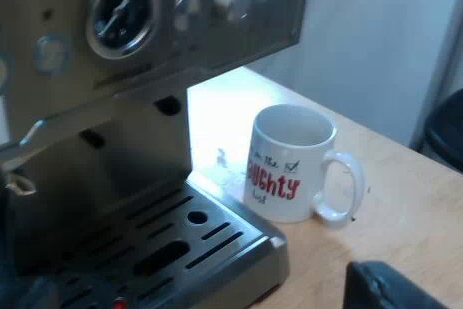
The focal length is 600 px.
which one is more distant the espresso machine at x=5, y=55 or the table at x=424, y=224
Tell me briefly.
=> Probably the table.
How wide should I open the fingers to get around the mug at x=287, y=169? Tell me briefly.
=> About 10.8 cm.
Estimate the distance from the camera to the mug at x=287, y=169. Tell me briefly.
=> Roughly 56.7 cm from the viewpoint.
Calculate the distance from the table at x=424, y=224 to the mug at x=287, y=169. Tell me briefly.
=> About 16.7 cm apart.
